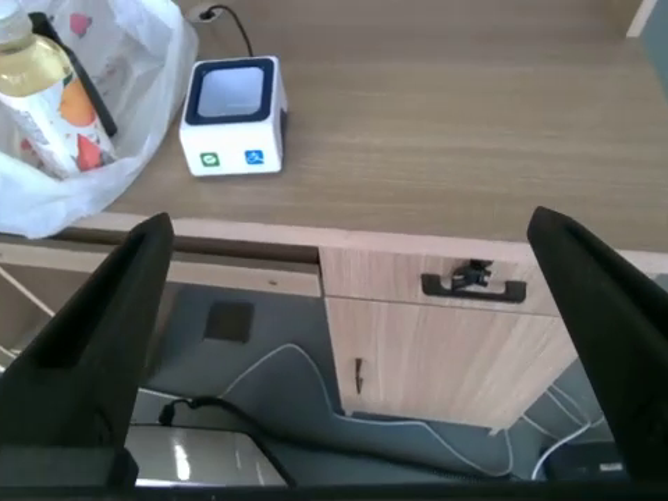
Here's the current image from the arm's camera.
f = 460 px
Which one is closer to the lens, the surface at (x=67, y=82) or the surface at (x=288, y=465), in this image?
surface at (x=67, y=82)

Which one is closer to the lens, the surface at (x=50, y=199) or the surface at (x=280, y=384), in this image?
surface at (x=50, y=199)

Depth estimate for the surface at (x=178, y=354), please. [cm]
107.4

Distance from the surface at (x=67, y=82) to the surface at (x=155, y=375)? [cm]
82.8

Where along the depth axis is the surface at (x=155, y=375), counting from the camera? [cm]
106.0

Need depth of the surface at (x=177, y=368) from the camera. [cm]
105.2

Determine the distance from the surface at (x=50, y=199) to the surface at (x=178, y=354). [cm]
72.3

